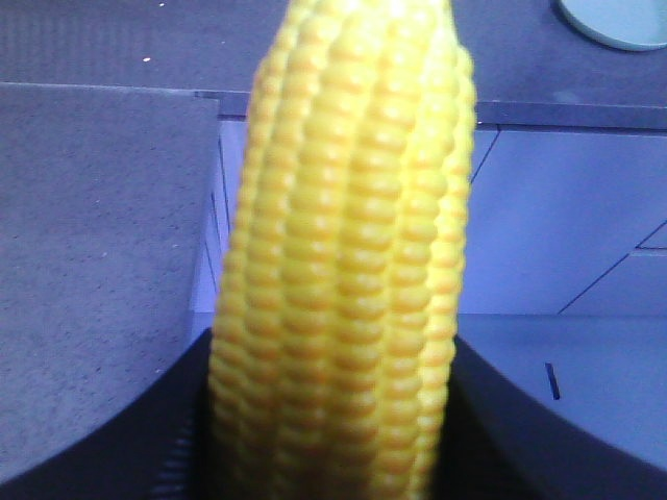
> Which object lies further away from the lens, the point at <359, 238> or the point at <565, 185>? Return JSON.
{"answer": "point at <565, 185>"}
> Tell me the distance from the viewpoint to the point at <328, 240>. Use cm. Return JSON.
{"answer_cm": 8.2}
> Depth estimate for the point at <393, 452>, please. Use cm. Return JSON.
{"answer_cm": 8.5}
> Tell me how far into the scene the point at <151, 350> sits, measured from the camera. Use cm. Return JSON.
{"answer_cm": 45.9}
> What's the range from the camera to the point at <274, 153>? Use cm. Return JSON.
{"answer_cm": 8.7}
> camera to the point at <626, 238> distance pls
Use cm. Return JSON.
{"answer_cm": 99.8}
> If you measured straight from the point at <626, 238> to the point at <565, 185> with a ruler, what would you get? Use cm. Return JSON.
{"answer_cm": 26.2}
